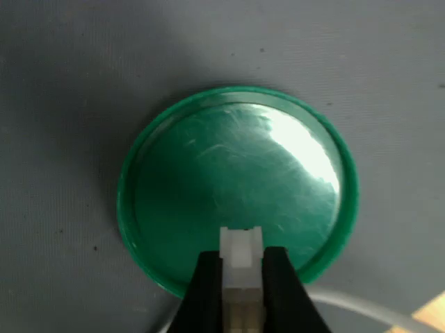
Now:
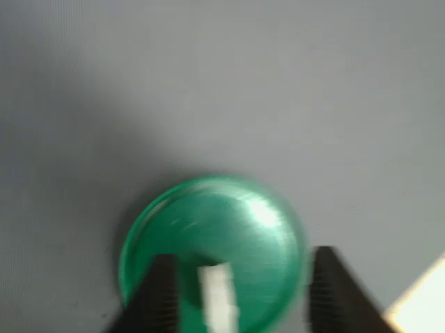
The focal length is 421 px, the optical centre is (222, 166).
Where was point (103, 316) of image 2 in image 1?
[93, 249]
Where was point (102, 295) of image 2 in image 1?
[93, 224]
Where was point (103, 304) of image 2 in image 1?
[95, 235]
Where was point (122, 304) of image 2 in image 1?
[118, 237]
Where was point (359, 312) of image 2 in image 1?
on the gripper
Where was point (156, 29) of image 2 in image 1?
out of view
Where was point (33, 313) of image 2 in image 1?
[7, 237]
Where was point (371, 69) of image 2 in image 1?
out of view
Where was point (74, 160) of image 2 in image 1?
[56, 42]
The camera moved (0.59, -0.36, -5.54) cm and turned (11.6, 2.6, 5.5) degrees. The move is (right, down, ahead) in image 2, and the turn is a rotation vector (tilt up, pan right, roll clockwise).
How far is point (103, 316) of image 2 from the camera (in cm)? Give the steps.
Match in image 1: (93, 249)
Lens distortion: small
With the camera's turn undone = (93, 249) rotated by (-11.6, -2.6, -5.5) degrees = (76, 359)
Parallax in y = 359 - 316 = 43 px
Pixels from centre = 359 - 166 = 193 px
Depth = (focal length * move down - pixels from centre * move ahead) / parallax = (421 * (-0.36) - 193 * (-5.54)) / 43 = (-151.56 - (-1069.22)) / 43 = 917.66 / 43 = 21.3 cm
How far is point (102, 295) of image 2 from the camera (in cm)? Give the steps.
Match in image 1: (93, 224)
Lens distortion: small
With the camera's turn undone = (93, 224) rotated by (-11.6, -2.6, -5.5) degrees = (75, 330)
Parallax in y = 330 - 295 = 35 px
Pixels from centre = 330 - 166 = 164 px
Depth = (focal length * move down - pixels from centre * move ahead) / parallax = (421 * (-0.36) - 164 * (-5.54)) / 35 = (-151.56 - (-908.56)) / 35 = 757 / 35 = 21.6 cm
